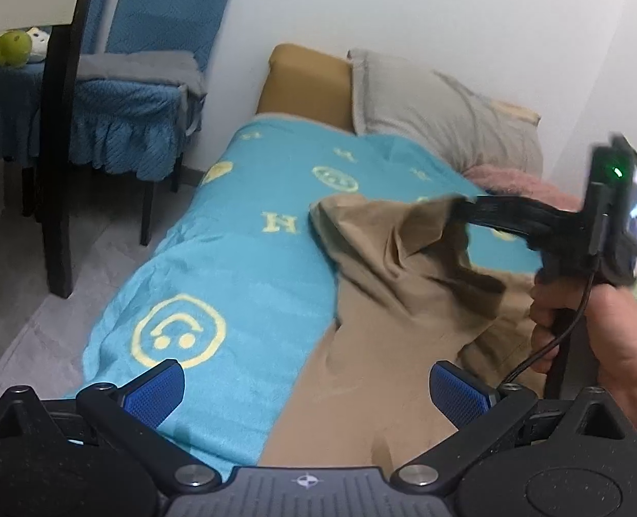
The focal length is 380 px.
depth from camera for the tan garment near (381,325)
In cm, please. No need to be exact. Maybe 32cm.
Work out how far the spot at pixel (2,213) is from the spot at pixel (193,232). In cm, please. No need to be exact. Looks like 89cm.
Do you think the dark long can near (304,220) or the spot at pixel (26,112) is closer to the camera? I don't see a dark long can.
